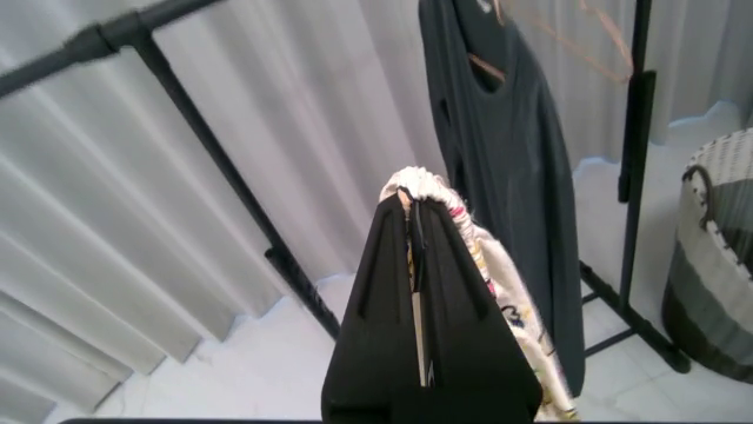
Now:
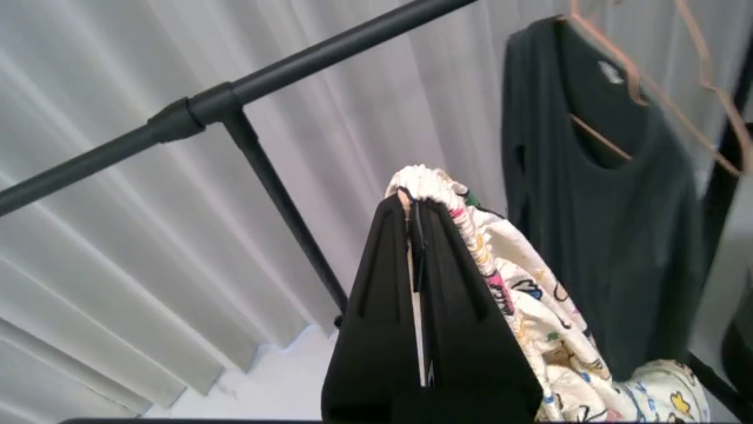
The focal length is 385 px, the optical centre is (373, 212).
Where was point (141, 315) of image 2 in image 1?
[119, 281]
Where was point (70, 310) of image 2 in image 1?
[50, 274]
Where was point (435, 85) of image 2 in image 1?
[393, 58]
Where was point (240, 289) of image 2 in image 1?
[214, 258]
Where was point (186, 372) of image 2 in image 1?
[166, 341]
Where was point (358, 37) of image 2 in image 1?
out of view
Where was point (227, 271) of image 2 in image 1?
[201, 240]
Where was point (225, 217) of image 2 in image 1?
[196, 185]
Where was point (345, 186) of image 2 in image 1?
[311, 157]
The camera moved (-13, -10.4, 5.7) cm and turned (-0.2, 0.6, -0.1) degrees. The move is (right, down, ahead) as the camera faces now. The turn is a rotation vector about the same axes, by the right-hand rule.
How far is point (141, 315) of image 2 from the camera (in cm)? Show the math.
Same point in image 1: (119, 281)
Lens distortion: small
With the camera's turn undone = (119, 281) rotated by (0.2, -0.6, 0.1) degrees = (113, 280)
Shift in y = 280 - 315 = -35 px
Pixels from centre = 280 - 212 = 68 px
Depth = (focal length * move down - pixels from centre * move ahead) / shift = (385 * (-10.4) - 68 * 5.7) / (-35) = (-4004 - 387.6) / (-35) = -4391.6 / (-35) = 125.5 cm
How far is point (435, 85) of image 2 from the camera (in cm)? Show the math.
Same point in image 1: (393, 58)
Lens distortion: small
With the camera's turn undone = (393, 58) rotated by (0.2, -0.6, 0.1) degrees = (389, 57)
Shift in x = 389 - 435 = -46 px
Pixels from centre = 389 - 373 = 16 px
Depth = (focal length * move right - pixels from centre * move ahead) / shift = (385 * (-13) - 16 * 5.7) / (-46) = (-5005 - 91.2) / (-46) = -5096.2 / (-46) = 110.8 cm
